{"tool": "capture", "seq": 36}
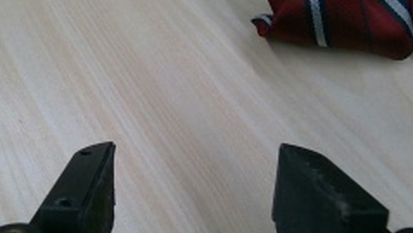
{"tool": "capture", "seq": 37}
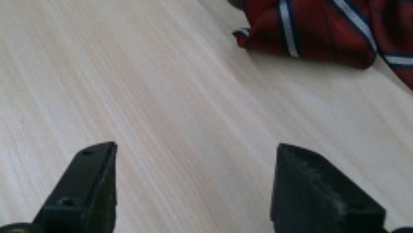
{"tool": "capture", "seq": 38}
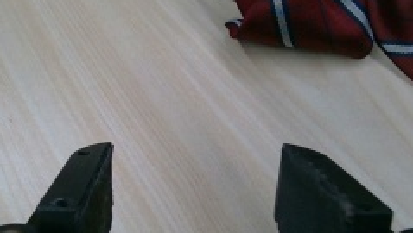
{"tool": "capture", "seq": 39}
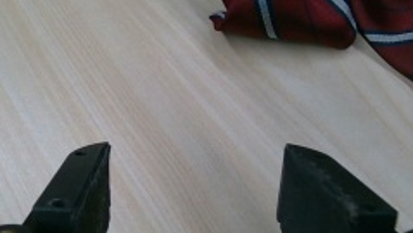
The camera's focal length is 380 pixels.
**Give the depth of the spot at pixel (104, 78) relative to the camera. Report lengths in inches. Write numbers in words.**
eight inches

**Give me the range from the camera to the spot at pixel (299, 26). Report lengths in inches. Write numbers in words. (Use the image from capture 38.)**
seven inches

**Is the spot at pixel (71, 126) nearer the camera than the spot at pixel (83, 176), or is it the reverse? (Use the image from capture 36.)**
the spot at pixel (83, 176)

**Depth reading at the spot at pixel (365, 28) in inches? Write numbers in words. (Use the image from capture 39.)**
eight inches

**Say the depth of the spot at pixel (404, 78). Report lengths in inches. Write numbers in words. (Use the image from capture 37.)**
eight inches

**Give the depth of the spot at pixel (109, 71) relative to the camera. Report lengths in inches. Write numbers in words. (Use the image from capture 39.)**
eight inches

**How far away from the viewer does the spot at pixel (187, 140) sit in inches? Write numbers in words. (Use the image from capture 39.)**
seven inches

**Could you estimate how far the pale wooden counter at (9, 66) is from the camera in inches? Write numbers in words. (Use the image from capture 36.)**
eight inches

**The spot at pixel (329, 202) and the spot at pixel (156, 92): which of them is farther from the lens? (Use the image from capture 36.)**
the spot at pixel (156, 92)

